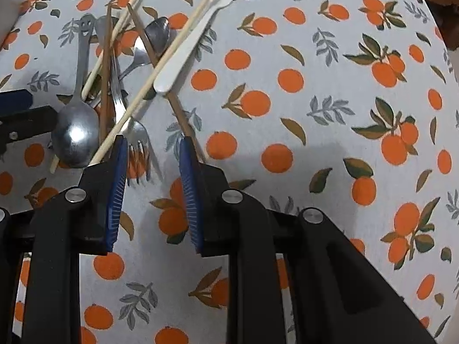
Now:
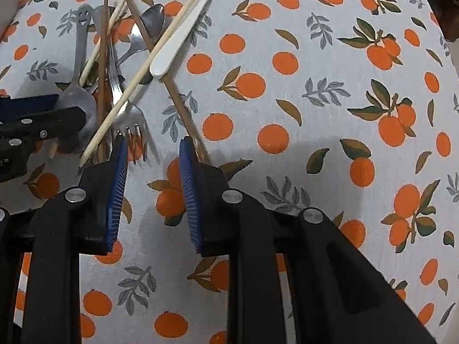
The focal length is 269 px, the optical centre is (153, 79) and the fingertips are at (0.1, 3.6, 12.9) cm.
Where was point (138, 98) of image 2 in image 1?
[141, 114]
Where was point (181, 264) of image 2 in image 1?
[182, 281]
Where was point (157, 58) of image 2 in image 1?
[162, 74]
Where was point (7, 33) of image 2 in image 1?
[8, 41]
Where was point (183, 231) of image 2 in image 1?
[185, 247]
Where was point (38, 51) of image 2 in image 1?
[39, 60]
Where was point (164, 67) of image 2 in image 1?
[168, 83]
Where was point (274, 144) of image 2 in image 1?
[277, 163]
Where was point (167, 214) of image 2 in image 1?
[169, 232]
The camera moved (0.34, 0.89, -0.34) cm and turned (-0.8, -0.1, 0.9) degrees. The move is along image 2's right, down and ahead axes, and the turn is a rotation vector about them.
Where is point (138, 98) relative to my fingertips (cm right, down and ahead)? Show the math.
Same point in image 1: (141, 114)
Lens distortion: small
Corrected for the turn = (141, 114) rotated by (0.8, 0.1, -0.9) degrees = (142, 110)
Shift in y = 110 - 98 = 12 px
Pixels from centre = 110 - 79 = 31 px
Depth = (focal length · move down - pixels from centre · move ahead) / shift = (269 · 0.89 - 31 · (-0.34)) / 12 = (239.41 - (-10.54)) / 12 = 249.95 / 12 = 20.8 cm
Right of the camera = (x - centre x) · depth / focal length = (138 - 153) · 20.8 / 269 = -1.2 cm
Down from the camera = (y - centre y) · depth / focal length = (98 - 79) · 20.8 / 269 = 1.5 cm
Offset = (right, down, depth) - fingertips = (-1.2, 1.5, 20.8) - (0.1, 3.6, 12.9) = (-1.3, -2.1, 7.9) cm
Between the fingers? no
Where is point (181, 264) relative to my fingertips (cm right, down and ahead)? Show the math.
Same point in image 1: (182, 281)
Lens distortion: too large to triangulate
Estimated depth ≈ 13.4 cm
Right of the camera ≈ 1.7 cm
Down from the camera ≈ 11.2 cm
Offset = (right, down, depth) - fingertips = (1.7, 11.2, 13.4) - (0.1, 3.6, 12.9) = (1.6, 7.6, 0.5) cm
Between the fingers? no
